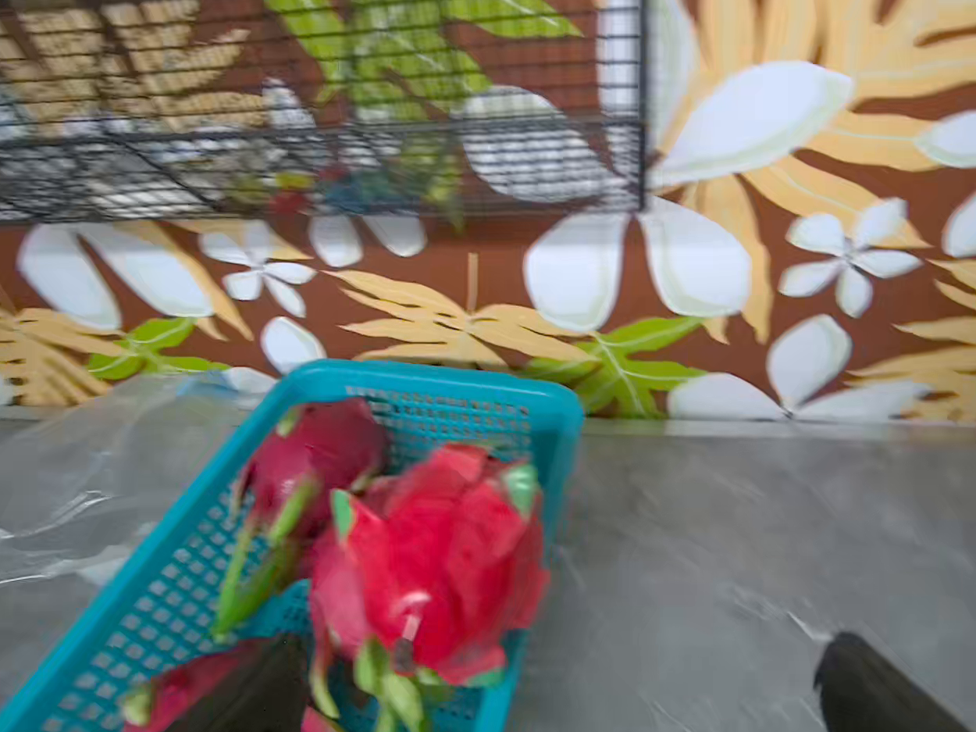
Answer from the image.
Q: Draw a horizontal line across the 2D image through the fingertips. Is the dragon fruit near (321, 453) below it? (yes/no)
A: No.
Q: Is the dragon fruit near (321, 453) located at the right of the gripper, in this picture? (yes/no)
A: No.
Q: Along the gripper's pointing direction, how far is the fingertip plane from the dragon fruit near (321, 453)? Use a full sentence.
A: The dragon fruit near (321, 453) lies ahead of the gripper tips, along the gripper axis, by 24.3 cm.
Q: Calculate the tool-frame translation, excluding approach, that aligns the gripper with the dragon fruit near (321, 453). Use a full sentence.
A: The sideways and vertical offset from the gripper's axis to the dragon fruit near (321, 453) is 17.2 cm left and 13.2 cm down.
